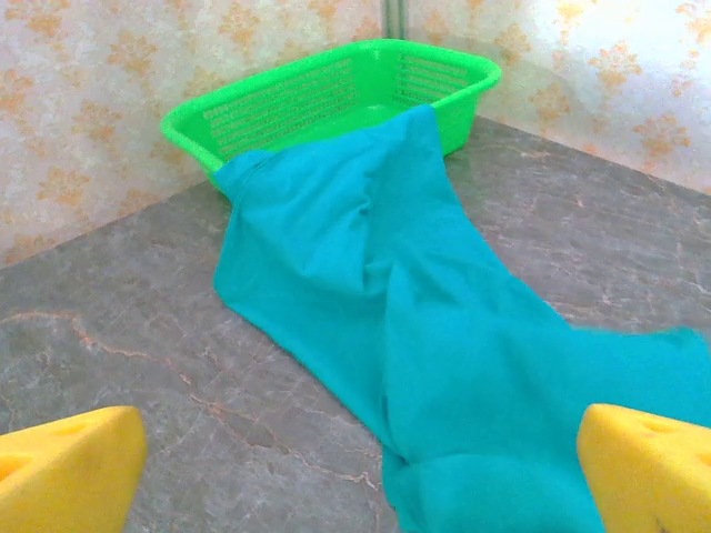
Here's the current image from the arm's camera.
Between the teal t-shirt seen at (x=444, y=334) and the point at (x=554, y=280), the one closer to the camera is the teal t-shirt seen at (x=444, y=334).
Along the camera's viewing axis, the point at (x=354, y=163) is 0.388 metres out.
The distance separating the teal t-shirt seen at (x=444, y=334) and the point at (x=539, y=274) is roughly 0.142 metres.
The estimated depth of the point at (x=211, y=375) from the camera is 0.349 metres.
